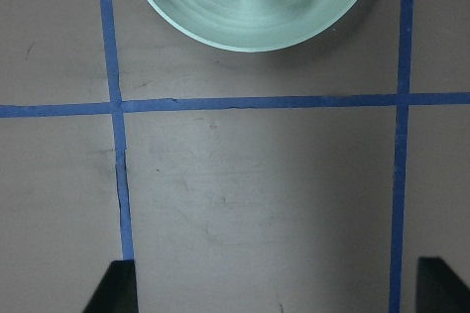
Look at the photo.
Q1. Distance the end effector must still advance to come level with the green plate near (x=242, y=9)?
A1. Still 0.221 metres.

